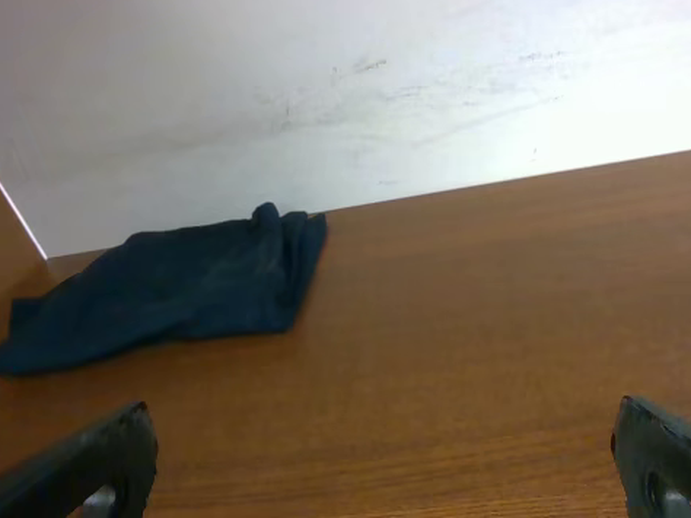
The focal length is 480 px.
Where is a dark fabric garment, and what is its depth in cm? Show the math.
Location: (203, 282)
Edge pixels: (12, 312), (317, 260)
Span in the image = sqrt((317 - 12)^2 + (312 - 260)^2) = 309 px
Real span ≈ 31.9 cm
Depth = focal length * real span / span in the image = 480 * 31.9 / 309 = 49.6 cm
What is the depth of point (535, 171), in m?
0.612
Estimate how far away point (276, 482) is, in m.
0.292
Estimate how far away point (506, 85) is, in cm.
56.1
